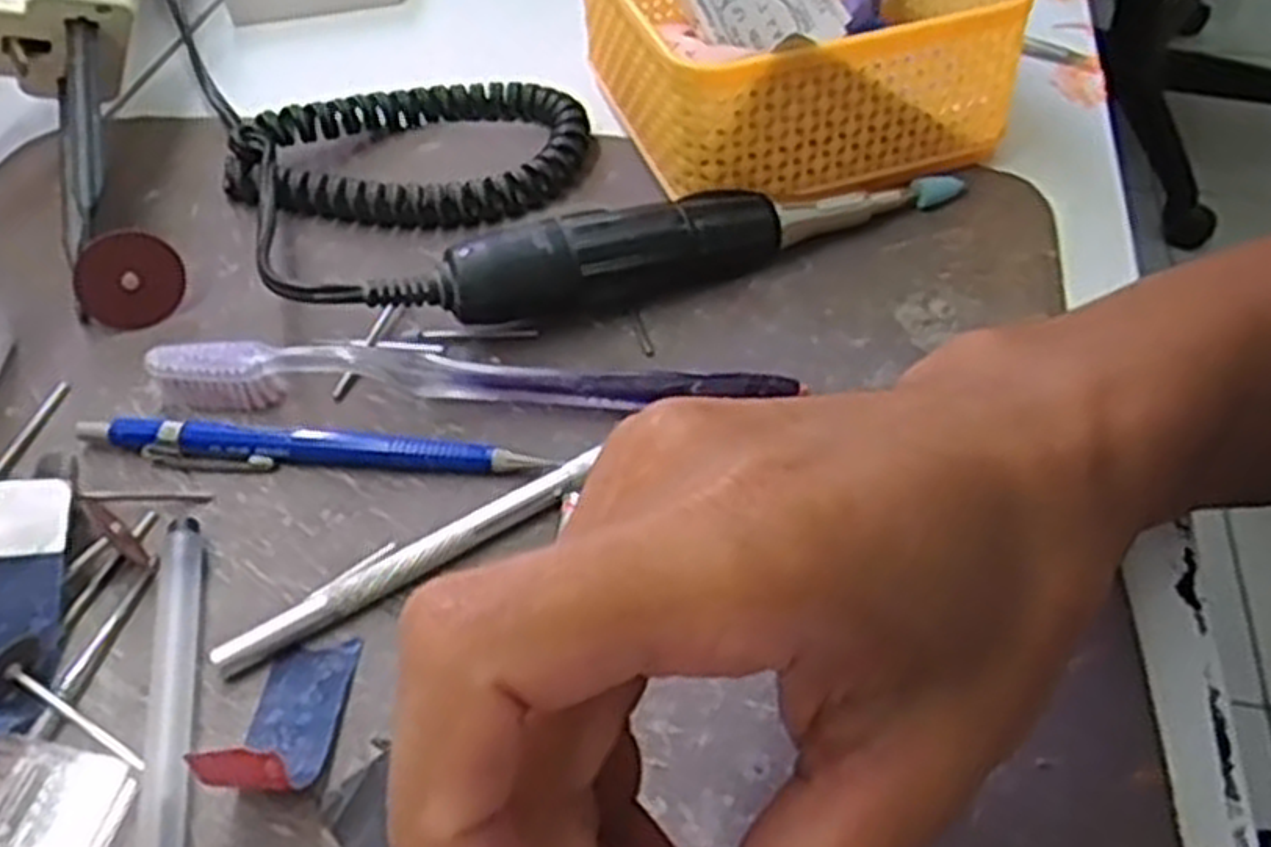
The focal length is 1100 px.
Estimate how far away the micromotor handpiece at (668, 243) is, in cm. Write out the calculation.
Edges: (437, 276), (952, 201)
Real size ≈ 16.6 cm
Size in pixels = √((952 - 437)² + (276 - 201)²) = 520 px
Distance from the camera = focal length × real size / size in pixels = 1100 × 16.6 / 520 = 35.1 cm
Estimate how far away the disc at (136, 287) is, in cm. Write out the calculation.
Edges: (72, 281), (187, 281)
Real size ≈ 3.6 cm
Size in pixels = 187 - 72 = 115 px
Distance from the camera = focal length × real size / size in pixels = 1100 × 3.6 / 115 = 34.4 cm
